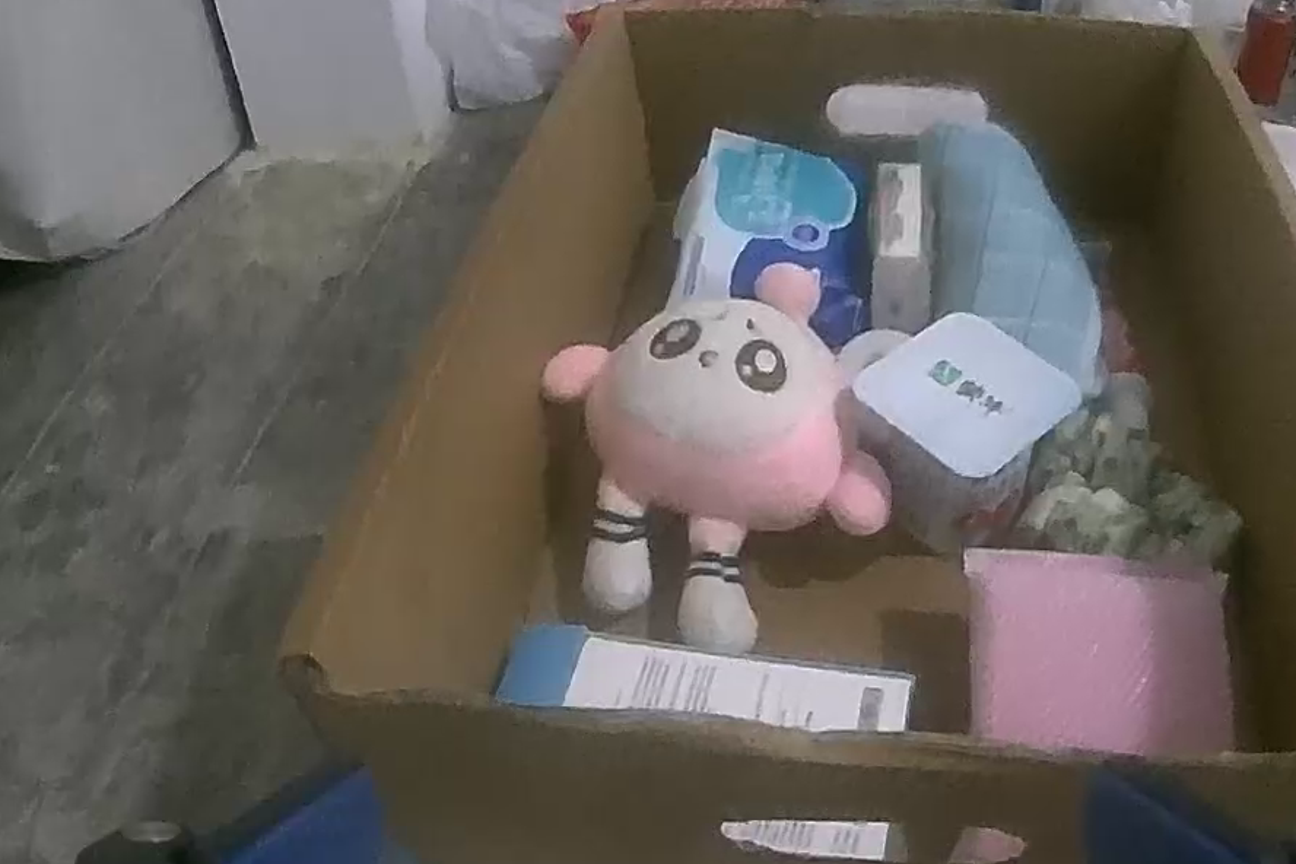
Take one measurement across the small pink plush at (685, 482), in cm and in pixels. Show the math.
Actual size ≈ 9.4 cm
Endpoints: (594, 514), (850, 426)
Apparent size = √((850 − 594)² + (514 − 426)²) = 271 px
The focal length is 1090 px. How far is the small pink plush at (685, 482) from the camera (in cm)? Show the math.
Depth = focal length × actual size ÷ apparent size = 1090 × 9.4 ÷ 271 = 37.8 cm
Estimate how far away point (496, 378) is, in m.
0.36
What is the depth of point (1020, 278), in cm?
42.2
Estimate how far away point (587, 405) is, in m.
0.39
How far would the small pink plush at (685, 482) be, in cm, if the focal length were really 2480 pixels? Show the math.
Depth = focal length × actual size ÷ apparent size = 2480 × 9.4 ÷ 271 = 86.0 cm
